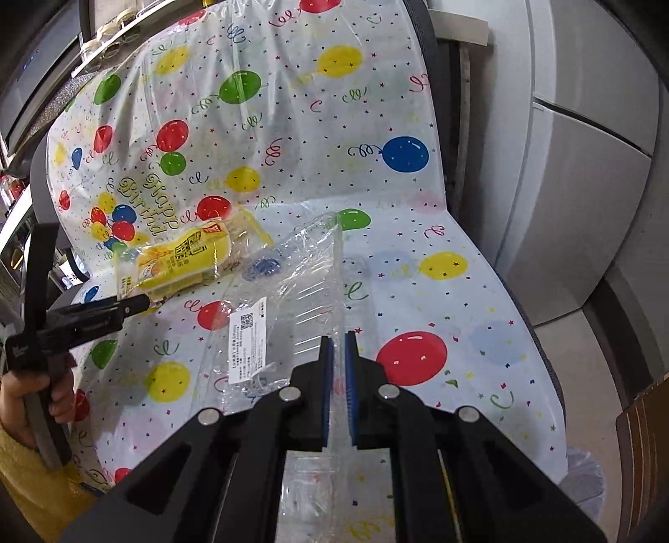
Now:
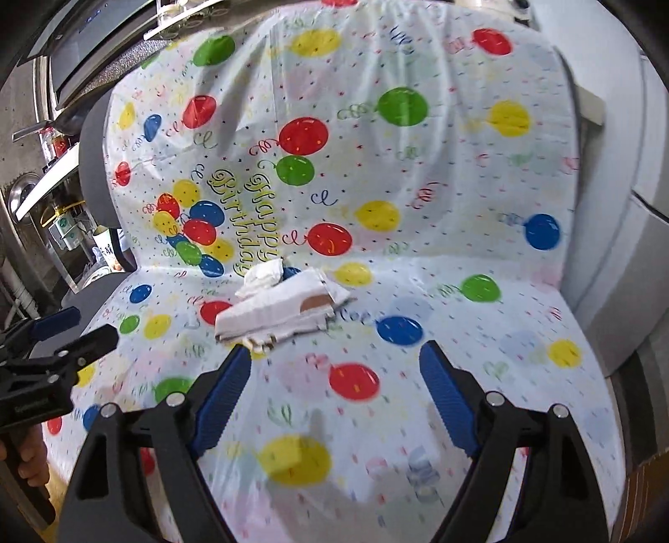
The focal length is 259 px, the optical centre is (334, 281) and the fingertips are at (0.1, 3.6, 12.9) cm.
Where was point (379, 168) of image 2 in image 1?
[232, 142]
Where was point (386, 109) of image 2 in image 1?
[226, 94]
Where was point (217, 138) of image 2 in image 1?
[117, 155]
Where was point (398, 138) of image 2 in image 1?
[240, 113]
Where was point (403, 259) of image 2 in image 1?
[272, 209]
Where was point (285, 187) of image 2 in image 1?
[170, 178]
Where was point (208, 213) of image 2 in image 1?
[125, 214]
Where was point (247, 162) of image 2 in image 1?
[141, 167]
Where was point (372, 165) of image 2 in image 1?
[225, 141]
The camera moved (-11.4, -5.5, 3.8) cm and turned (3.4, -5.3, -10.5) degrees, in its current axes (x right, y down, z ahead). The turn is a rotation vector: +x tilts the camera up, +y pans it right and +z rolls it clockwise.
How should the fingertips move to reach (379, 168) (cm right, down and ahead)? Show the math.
In image 1: (232, 142)
Lens distortion: too large to triangulate
Depth ~ 24.4 cm
Right of the camera ~ 4.6 cm
Down from the camera ~ -11.6 cm
From the fingertips = (right, down, depth) - fingertips = (4.6, -11.6, 24.4) - (0.1, 3.6, 12.9) = (4.5, -15.2, 11.5) cm
Is that point where the fingertips would close? no
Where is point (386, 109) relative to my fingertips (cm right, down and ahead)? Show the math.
In image 1: (226, 94)
Lens distortion: too large to triangulate
Depth ~ 20.8 cm
Right of the camera ~ 5.1 cm
Down from the camera ~ -16.9 cm
From the fingertips = (right, down, depth) - fingertips = (5.1, -16.9, 20.8) - (0.1, 3.6, 12.9) = (5.0, -20.5, 7.9) cm
Is that point where the fingertips would close? no
